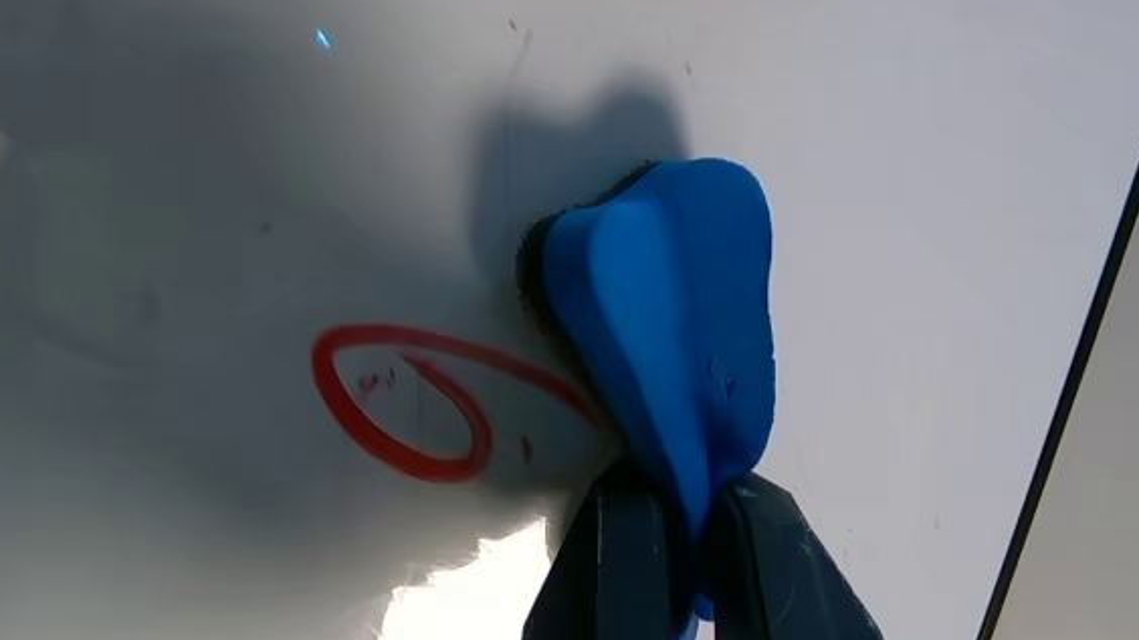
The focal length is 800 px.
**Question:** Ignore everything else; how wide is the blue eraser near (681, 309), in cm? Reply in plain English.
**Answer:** A gripper closing on the blue eraser near (681, 309) needs an opening of about 3.0 cm.

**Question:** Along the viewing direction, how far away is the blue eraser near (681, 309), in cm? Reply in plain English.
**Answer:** The z-distance from the camera to the blue eraser near (681, 309) is 10.8 cm.

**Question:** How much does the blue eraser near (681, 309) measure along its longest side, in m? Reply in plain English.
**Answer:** Physically, the blue eraser near (681, 309) is about 0.042 m in length.

